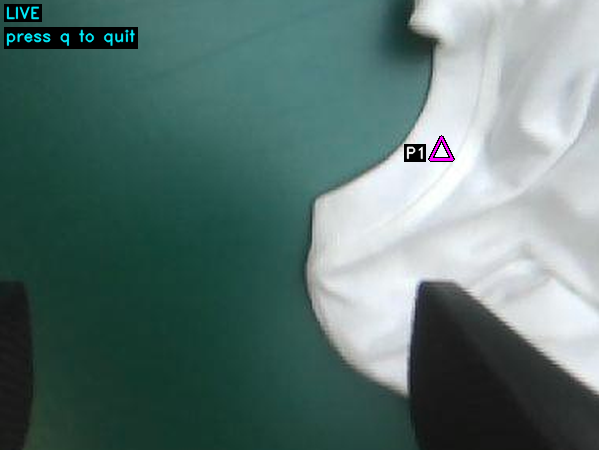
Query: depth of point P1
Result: 30.6 cm
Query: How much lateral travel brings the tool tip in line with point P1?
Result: 8.6 cm to the right
